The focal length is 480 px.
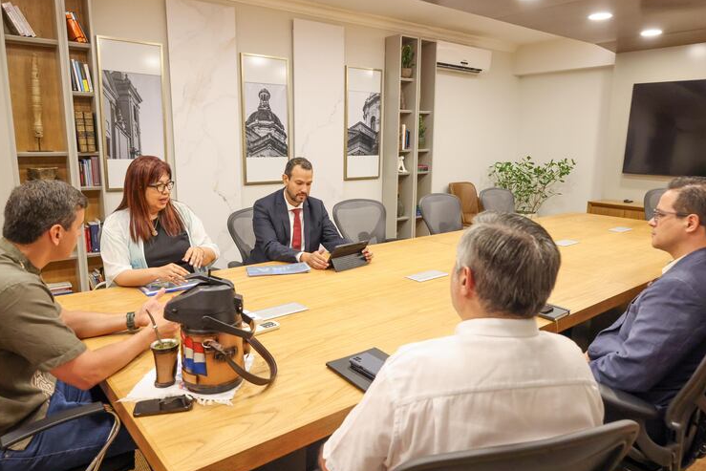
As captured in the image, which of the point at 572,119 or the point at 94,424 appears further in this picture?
the point at 572,119

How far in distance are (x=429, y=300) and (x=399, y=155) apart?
4.07 meters

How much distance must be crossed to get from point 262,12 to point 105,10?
142 centimetres

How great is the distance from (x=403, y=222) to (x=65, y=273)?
3.75 meters

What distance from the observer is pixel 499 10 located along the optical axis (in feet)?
13.2

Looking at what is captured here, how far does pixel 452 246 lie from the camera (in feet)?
10.5

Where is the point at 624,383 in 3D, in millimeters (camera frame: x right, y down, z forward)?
(840, 459, 1489)

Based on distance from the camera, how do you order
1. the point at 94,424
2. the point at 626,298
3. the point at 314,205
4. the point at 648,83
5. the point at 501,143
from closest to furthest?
the point at 94,424 → the point at 626,298 → the point at 314,205 → the point at 648,83 → the point at 501,143

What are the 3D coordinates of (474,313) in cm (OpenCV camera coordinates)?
(23, 15, 91)

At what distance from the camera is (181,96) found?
4345 millimetres

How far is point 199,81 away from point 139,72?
1.67 ft

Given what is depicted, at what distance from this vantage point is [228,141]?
4665mm

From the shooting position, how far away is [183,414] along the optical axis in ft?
3.82

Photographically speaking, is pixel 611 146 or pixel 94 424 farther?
pixel 611 146

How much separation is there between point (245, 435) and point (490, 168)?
6.58 metres

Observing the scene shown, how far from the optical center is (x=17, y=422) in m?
1.33

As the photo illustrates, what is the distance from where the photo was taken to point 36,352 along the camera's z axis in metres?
1.25

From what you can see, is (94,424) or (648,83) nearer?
(94,424)

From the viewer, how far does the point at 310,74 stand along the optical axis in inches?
199

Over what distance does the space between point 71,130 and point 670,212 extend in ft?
12.4

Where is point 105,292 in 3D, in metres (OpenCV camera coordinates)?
(-1.08, 0.25, 2.11)

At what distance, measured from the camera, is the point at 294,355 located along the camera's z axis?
1501mm

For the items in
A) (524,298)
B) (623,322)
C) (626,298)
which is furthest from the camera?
(626,298)
